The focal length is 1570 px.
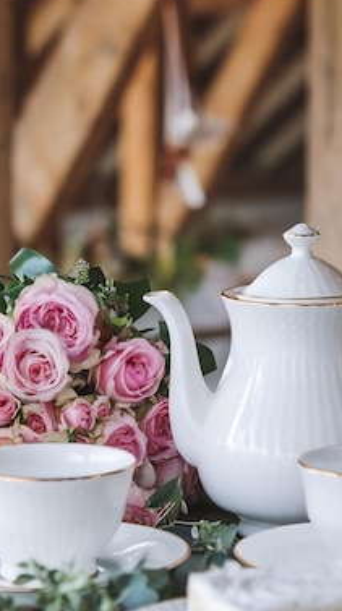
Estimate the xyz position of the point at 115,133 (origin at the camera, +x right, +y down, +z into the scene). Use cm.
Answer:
(-32, -98, 904)

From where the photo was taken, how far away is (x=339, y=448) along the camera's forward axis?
1178 mm

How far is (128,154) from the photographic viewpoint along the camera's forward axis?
6666 mm

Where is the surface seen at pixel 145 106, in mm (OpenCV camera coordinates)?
(-108, -835, 6608)

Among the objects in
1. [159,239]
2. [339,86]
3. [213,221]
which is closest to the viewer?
[339,86]

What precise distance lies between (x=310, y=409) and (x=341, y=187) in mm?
2024

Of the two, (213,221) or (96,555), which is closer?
(96,555)

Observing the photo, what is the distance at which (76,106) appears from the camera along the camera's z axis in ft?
10.9

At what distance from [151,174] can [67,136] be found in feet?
10.6

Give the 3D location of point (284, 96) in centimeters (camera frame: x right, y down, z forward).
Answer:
(68, -126, 948)

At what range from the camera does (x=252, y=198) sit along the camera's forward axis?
1012 centimetres

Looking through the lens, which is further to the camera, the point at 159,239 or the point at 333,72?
the point at 159,239

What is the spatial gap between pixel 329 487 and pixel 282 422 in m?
0.17

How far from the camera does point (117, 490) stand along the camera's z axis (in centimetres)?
113

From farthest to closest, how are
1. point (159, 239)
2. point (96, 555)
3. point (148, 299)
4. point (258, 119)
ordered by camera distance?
point (258, 119) → point (159, 239) → point (148, 299) → point (96, 555)

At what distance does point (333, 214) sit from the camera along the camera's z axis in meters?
3.28

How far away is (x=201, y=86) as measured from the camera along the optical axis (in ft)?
29.9

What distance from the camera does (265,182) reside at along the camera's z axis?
10.3 meters

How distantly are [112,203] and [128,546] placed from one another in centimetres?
864

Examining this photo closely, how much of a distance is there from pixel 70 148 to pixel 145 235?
222cm

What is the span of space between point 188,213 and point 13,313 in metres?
4.88

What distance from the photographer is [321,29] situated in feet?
10.6

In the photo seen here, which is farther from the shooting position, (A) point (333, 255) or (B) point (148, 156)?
(B) point (148, 156)
